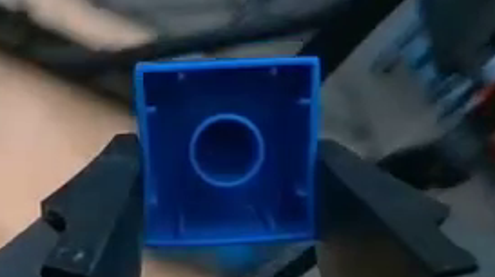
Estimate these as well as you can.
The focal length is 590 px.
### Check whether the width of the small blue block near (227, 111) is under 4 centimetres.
yes

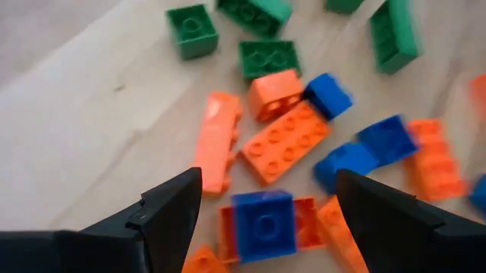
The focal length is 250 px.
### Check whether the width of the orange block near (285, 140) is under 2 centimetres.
no

